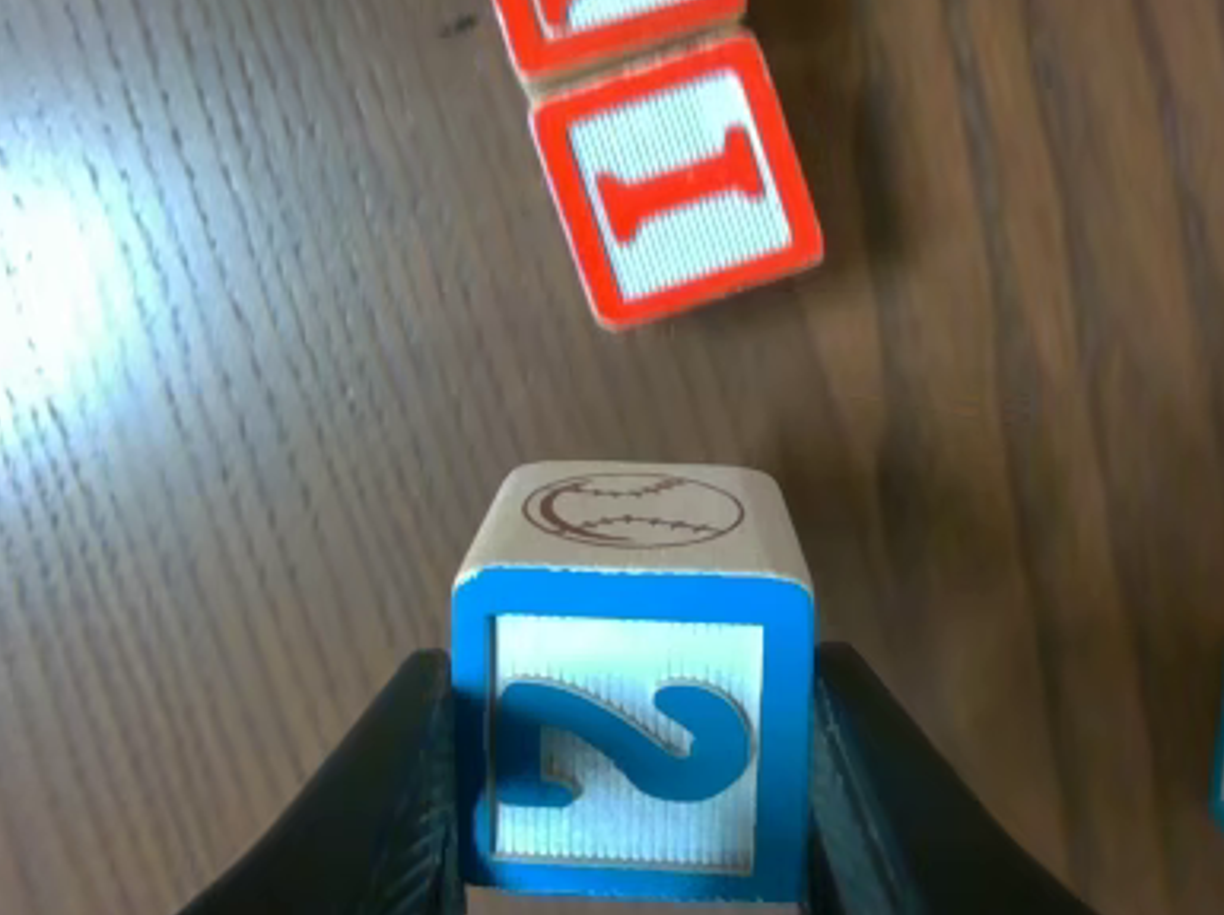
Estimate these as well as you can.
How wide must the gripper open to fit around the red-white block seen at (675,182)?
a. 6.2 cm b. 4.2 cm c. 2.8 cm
c
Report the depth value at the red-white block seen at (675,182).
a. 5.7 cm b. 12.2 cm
b
